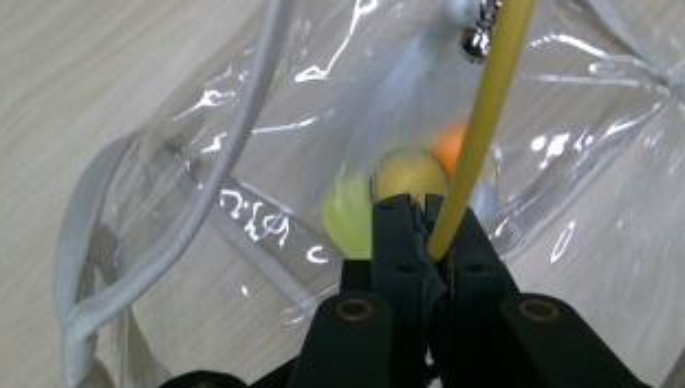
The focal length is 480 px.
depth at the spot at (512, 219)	10.7 in.
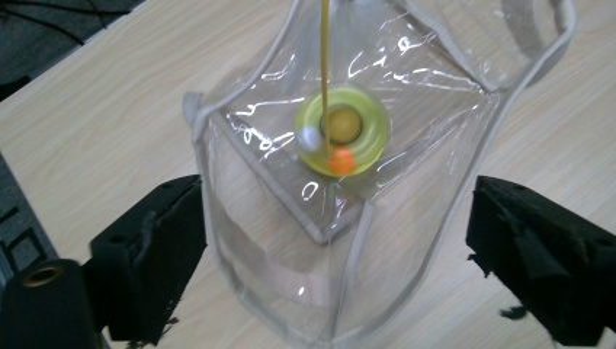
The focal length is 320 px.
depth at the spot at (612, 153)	12.6 in.
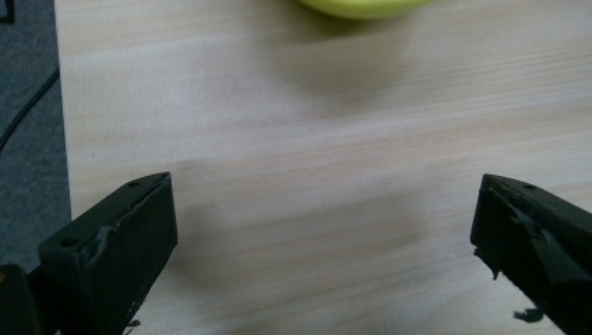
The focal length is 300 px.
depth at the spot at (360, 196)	4.5 in.
